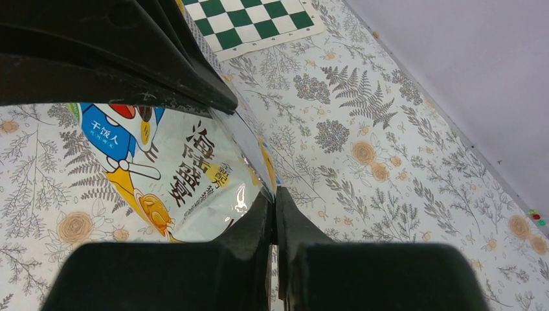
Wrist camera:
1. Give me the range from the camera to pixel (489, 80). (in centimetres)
44.4 centimeters
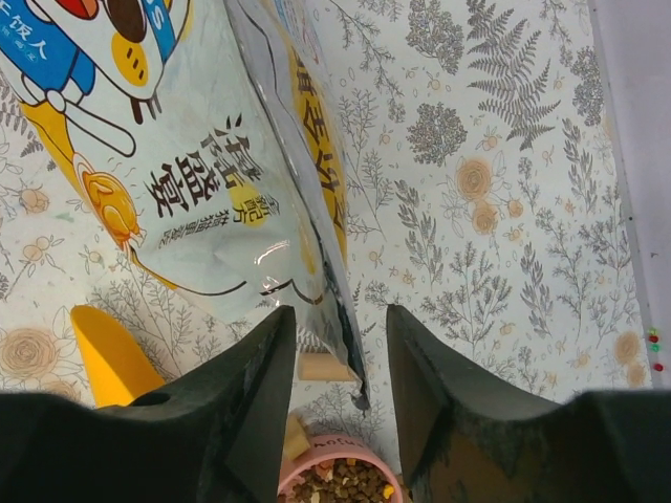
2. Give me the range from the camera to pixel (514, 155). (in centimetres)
45.7 centimeters
